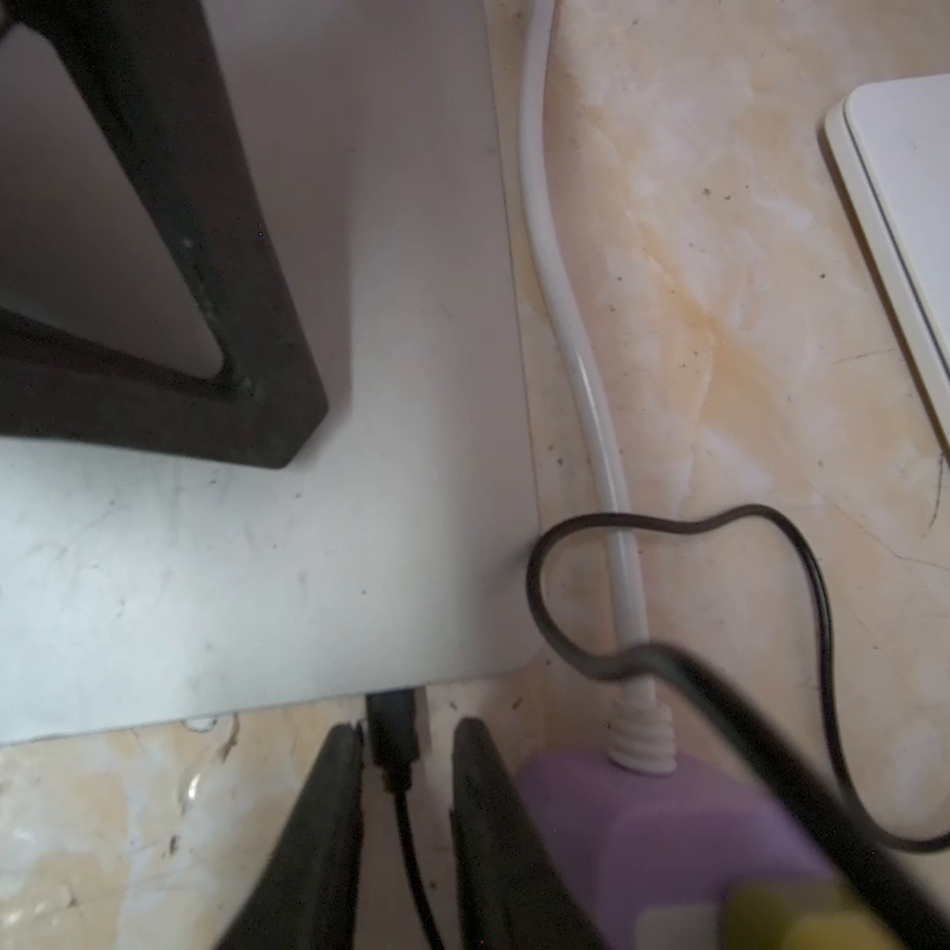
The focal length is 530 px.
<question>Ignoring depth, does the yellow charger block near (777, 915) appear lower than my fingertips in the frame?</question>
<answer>Yes.</answer>
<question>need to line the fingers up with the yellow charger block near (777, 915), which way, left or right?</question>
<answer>That's right.</answer>
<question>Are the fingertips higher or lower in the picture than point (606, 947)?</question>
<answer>The fingertips are higher in the picture.</answer>
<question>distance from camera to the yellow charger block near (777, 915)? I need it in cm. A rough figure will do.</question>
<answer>I'd say 8 cm.</answer>
